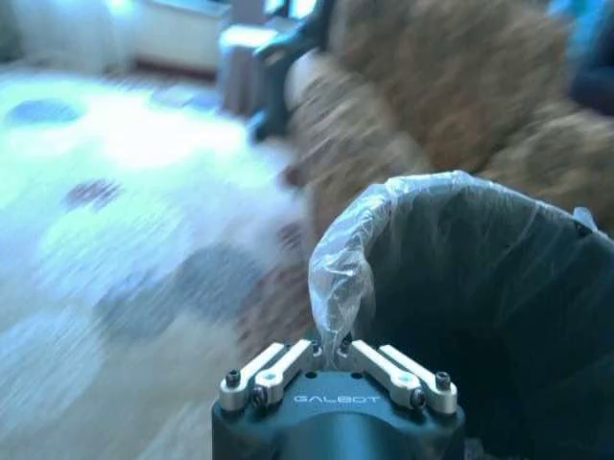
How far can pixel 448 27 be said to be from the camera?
80.4 centimetres

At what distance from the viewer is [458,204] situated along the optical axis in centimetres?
23.0

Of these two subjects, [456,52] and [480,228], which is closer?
[480,228]

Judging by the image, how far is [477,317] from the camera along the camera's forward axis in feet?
0.826

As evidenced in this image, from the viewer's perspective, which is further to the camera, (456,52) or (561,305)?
(456,52)

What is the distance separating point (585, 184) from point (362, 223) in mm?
802

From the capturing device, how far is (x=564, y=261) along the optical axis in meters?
0.213

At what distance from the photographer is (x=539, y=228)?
0.220m

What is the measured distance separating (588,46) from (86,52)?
10.703 ft

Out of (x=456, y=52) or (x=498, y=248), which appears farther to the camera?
(x=456, y=52)

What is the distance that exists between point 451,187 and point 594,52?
9.032 feet

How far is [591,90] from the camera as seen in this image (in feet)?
6.705

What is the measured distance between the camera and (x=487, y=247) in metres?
0.236

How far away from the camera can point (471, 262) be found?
24.2 centimetres

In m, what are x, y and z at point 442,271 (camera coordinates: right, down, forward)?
(0.104, 0.023, 0.247)

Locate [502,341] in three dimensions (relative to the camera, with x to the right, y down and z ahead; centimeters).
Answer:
(15.1, 6.5, 24.5)

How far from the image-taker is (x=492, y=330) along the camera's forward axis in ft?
0.816

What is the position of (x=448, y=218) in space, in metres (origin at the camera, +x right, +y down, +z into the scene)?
(0.102, -0.008, 0.233)

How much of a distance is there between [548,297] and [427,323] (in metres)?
0.086

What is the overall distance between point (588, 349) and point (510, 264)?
0.196 ft

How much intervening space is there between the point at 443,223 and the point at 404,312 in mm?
64
